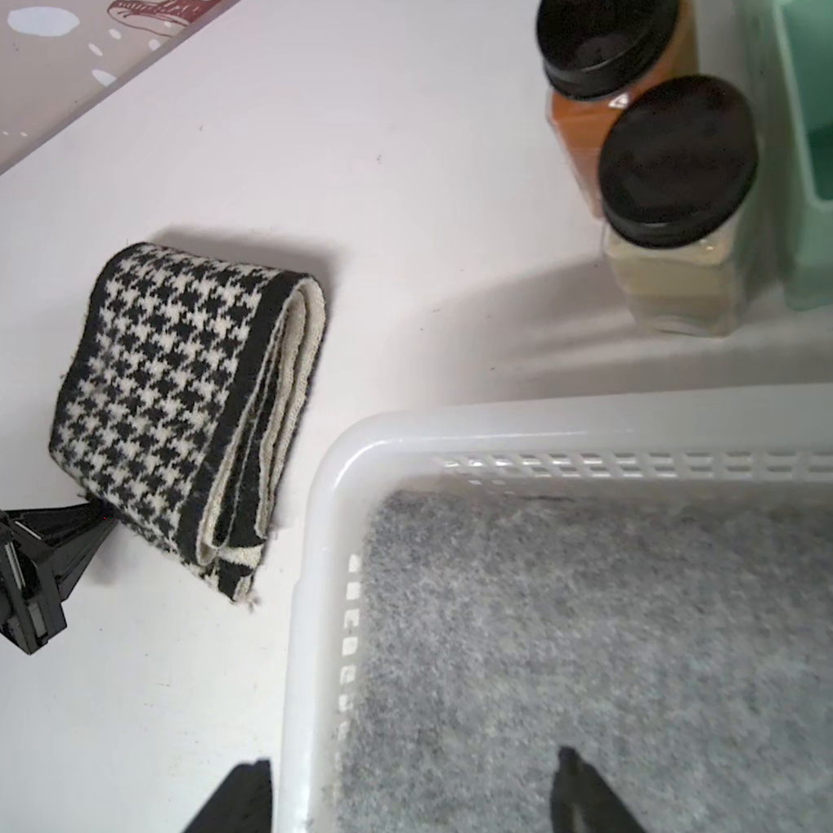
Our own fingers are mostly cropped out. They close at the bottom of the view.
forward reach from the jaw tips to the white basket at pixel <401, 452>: 12 cm
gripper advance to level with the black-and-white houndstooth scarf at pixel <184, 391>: 28 cm
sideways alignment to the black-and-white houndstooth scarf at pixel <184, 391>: left 15 cm
